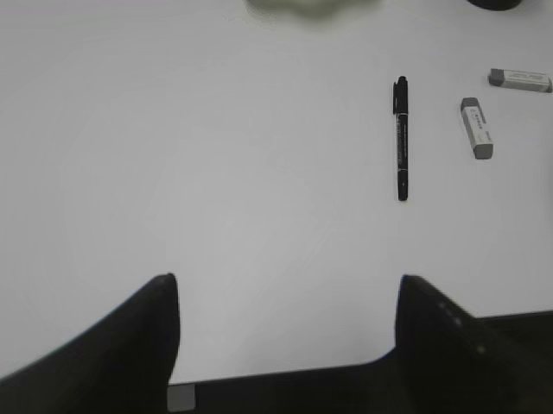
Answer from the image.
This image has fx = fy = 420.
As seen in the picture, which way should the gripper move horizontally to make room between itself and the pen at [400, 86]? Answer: left
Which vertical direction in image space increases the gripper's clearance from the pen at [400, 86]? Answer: down
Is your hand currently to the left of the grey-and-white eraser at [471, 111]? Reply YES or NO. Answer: YES
